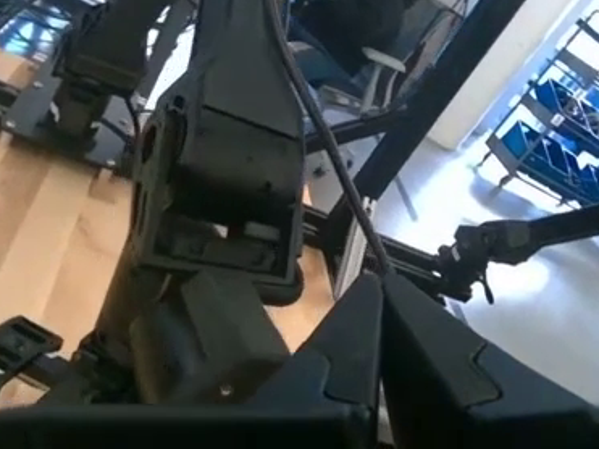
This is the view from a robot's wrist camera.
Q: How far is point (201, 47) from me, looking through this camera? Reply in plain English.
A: Its depth is about 25.5 cm.
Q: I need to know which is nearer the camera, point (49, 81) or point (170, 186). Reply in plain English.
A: That's point (170, 186).
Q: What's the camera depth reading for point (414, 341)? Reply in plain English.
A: 7.8 cm or so.
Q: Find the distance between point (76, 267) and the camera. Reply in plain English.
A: Its depth is about 50.8 cm.
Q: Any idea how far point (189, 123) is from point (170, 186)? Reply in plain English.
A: Around 2.9 cm.
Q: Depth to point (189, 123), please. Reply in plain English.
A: Close to 23.4 cm.
